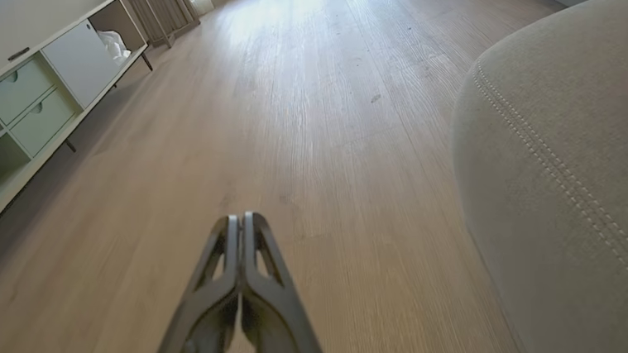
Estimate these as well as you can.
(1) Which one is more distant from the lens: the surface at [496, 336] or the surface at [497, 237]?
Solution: surface at [496, 336]
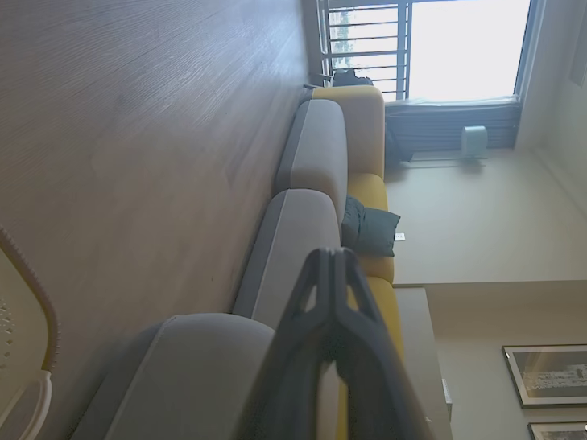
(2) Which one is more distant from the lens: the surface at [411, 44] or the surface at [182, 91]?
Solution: surface at [411, 44]
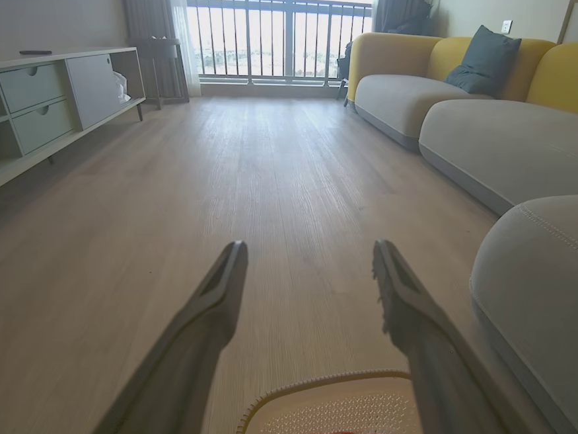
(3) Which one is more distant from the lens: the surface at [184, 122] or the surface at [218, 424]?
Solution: surface at [184, 122]
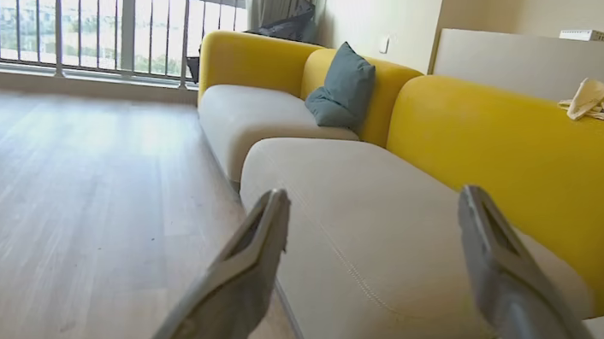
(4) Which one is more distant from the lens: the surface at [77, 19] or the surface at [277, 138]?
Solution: surface at [77, 19]
